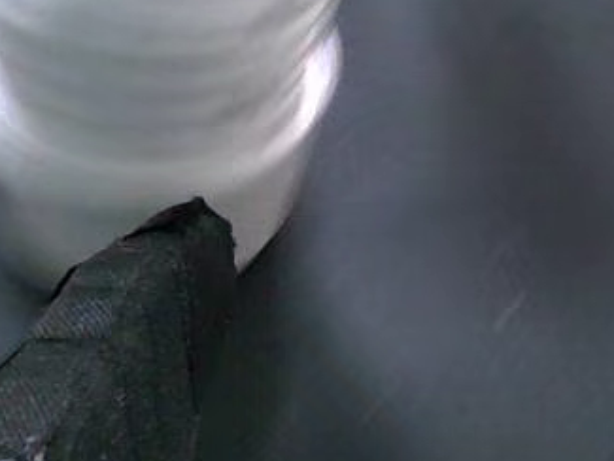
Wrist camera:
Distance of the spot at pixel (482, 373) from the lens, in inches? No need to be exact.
5 inches
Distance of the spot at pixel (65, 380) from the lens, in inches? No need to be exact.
3 inches
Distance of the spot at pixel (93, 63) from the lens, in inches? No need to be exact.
3 inches
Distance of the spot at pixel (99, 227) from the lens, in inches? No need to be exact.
4 inches
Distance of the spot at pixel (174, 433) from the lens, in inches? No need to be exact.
3 inches
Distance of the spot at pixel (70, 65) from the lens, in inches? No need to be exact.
3 inches
